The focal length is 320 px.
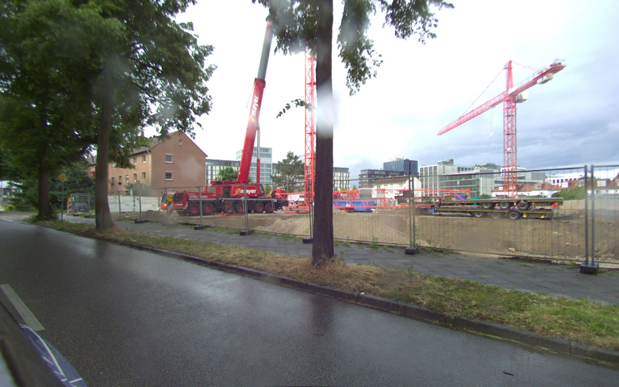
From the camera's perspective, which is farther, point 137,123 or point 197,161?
point 197,161

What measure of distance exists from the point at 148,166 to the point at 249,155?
19.2 metres

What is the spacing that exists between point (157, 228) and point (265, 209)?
25.4m

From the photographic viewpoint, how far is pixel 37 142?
20343 millimetres

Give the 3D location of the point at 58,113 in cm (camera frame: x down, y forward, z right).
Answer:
(-488, 2042, -1561)

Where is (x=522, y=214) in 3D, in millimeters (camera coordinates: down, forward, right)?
(1941, 28618, 19382)

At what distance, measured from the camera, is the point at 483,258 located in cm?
2269

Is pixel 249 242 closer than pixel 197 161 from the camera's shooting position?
Yes

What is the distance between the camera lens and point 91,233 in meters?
13.8

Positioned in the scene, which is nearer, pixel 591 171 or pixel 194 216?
pixel 591 171

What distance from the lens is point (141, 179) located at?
51.5 meters

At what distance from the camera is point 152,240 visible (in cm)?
1124

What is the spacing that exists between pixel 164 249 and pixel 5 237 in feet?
29.6

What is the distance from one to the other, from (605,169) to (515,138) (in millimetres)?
88480

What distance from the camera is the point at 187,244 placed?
405 inches

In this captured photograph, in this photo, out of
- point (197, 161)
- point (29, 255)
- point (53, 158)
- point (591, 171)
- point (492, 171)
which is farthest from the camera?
point (197, 161)

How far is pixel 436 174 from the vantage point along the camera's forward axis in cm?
802

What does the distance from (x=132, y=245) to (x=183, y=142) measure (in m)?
46.3

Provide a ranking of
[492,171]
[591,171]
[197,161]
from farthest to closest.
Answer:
[197,161] > [492,171] > [591,171]

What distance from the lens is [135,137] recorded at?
88.4ft

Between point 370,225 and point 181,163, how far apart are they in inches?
1509

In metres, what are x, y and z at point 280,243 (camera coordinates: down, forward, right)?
(1.62, 10.59, -0.78)

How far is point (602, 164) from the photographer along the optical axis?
597 centimetres
